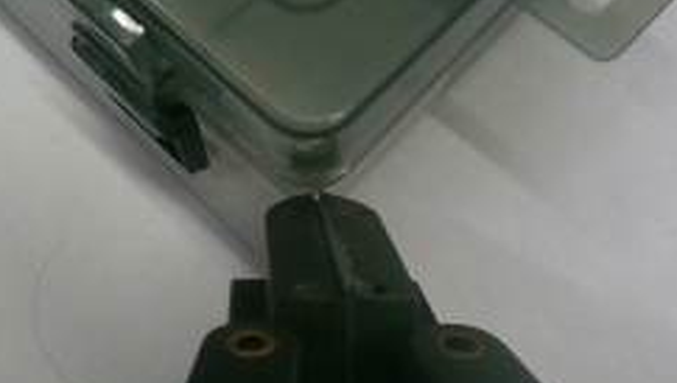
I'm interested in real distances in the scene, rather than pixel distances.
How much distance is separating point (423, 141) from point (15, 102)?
0.092 meters

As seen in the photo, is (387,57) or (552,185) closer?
(387,57)

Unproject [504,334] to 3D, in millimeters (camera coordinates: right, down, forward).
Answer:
(31, 27, 119)

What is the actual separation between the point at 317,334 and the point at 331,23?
0.041m

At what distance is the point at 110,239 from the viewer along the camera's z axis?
0.123 metres

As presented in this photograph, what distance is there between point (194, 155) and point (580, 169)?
0.252 ft

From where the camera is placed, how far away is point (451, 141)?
13.0 cm

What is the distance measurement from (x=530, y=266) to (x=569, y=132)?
30 millimetres

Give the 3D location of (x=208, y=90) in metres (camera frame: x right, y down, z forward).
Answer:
(-0.019, -0.015, 0.087)

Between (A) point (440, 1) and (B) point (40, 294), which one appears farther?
(B) point (40, 294)

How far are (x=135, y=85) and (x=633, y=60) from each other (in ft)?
0.336

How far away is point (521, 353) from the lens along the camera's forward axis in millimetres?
118

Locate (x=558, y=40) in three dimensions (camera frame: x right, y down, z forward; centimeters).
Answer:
(4.6, -3.2, 13.7)

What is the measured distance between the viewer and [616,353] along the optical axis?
0.118 metres

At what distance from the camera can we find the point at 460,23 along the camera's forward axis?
0.087m

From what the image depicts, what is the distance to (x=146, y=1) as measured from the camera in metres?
0.083

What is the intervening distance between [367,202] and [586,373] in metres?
0.051

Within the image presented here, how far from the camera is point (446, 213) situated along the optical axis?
125mm

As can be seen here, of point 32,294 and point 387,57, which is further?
point 32,294

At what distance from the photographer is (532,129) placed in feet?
0.430

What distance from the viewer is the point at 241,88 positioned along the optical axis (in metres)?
0.080
